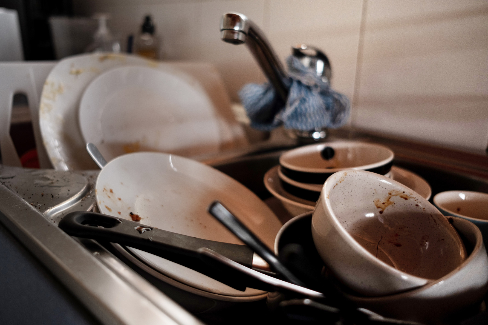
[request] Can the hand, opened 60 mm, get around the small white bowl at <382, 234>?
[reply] Nope
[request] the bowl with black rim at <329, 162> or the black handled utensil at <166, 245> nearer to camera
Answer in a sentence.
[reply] That would be the black handled utensil.
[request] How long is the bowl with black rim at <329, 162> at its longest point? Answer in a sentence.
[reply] It measures roughly 136 mm.
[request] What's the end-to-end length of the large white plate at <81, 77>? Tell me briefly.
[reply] Somewhere around 273 mm.
